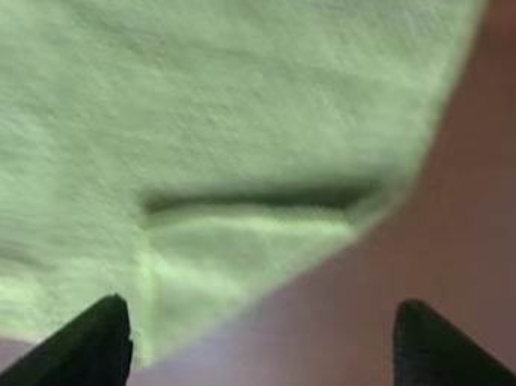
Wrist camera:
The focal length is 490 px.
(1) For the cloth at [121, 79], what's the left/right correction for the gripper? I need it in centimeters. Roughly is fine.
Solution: Left by 6 cm
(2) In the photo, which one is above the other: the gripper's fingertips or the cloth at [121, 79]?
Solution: The cloth at [121, 79]
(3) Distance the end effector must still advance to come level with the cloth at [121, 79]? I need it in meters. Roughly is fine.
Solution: 0.12 m
